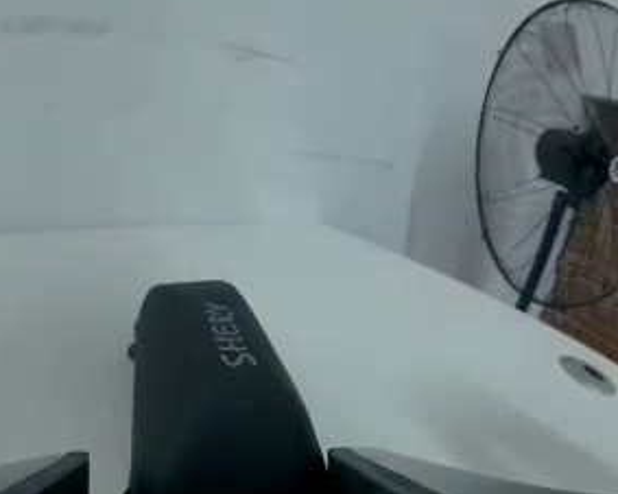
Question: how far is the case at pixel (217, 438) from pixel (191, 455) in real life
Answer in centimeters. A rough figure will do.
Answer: Straight line: 1 cm.

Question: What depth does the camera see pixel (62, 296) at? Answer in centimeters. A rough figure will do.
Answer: Approximately 22 cm.

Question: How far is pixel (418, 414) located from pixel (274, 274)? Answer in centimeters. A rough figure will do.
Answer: About 22 cm.

